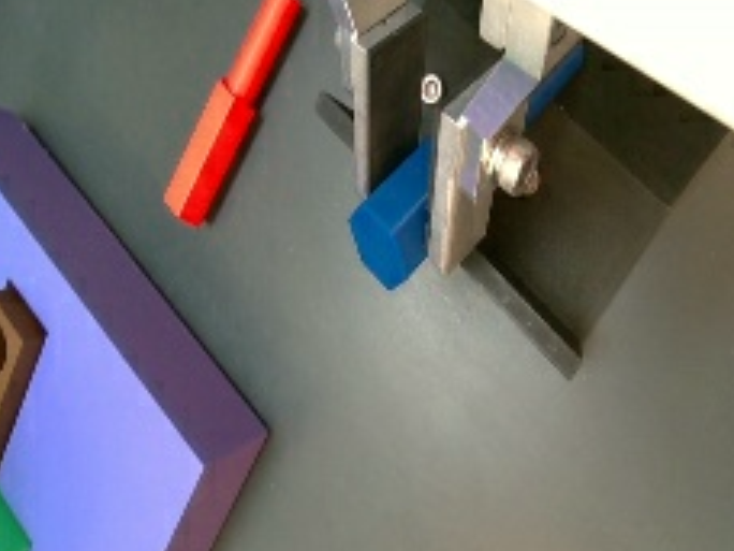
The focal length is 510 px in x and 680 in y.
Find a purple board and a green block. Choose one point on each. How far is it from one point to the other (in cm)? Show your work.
Purple board: at (130, 449), depth ≈ 22.7 cm
Green block: at (8, 546), depth ≈ 24.6 cm
Gap across the image ≈ 8.1 cm
Depth gap = 24.6 - 22.7 = 1.9 cm
Distance = √(gap across the image² + depth gap²) = √(8.1² + 1.9²) = 8.3 cm
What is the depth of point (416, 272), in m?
0.233
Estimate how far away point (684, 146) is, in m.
0.175
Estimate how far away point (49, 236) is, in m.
0.251
